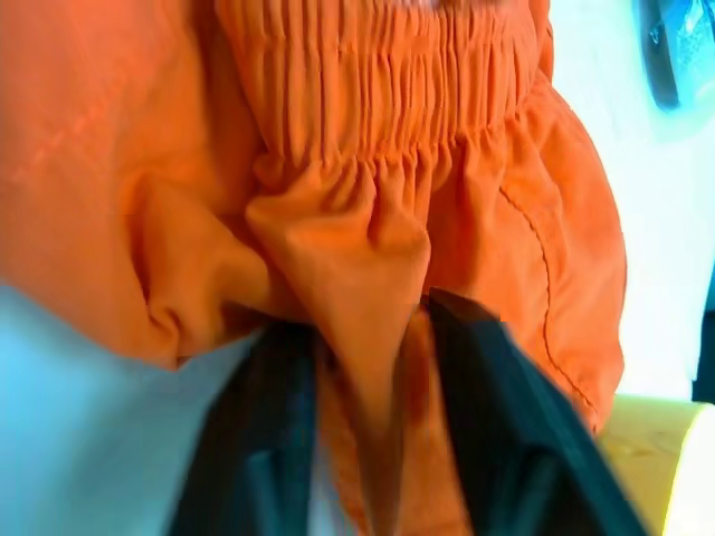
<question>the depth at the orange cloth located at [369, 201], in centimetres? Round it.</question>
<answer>I'd say 8 centimetres.</answer>
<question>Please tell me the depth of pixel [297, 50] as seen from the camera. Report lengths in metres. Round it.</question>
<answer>Around 0.07 metres.</answer>
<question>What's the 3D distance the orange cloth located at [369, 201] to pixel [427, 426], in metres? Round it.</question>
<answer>It's about 0.05 metres.</answer>
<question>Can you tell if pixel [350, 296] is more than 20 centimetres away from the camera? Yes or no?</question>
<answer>No.</answer>
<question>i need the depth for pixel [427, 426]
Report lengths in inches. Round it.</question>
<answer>3 inches.</answer>
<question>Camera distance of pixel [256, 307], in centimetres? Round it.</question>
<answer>About 8 centimetres.</answer>
